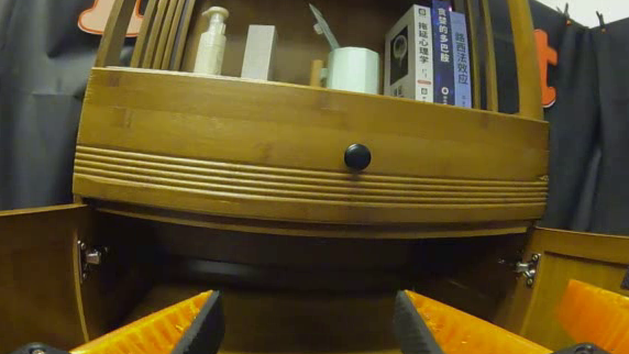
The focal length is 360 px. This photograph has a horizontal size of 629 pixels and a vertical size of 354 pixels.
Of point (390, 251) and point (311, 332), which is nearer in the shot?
point (311, 332)

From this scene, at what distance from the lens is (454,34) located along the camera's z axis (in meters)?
0.540

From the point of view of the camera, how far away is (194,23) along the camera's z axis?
0.666m

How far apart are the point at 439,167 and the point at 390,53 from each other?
1.387 ft

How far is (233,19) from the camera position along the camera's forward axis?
669 millimetres

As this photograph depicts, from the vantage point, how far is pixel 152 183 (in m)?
0.304

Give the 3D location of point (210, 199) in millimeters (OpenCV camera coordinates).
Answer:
(-95, 25, 313)

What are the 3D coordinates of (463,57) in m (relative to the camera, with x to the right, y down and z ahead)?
(0.263, -0.230, 0.543)

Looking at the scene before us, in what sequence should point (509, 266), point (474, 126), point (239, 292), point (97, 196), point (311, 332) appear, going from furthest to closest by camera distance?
point (239, 292) > point (311, 332) > point (509, 266) > point (474, 126) > point (97, 196)

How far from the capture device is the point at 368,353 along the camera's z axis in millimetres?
423

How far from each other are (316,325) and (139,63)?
1.695 ft

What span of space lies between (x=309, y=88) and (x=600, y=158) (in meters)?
1.040

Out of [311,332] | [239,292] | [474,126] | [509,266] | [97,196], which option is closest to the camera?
[97,196]

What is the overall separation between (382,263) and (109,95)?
60.9cm

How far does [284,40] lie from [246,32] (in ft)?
0.271

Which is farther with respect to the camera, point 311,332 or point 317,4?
point 317,4

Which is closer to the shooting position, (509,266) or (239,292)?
(509,266)

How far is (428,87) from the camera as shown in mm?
541

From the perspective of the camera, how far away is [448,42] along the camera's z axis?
1.772 feet

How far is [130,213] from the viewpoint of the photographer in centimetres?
31.7

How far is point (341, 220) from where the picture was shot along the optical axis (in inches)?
13.02

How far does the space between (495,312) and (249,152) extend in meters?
0.415

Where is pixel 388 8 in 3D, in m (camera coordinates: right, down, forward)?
(0.174, -0.436, 0.711)
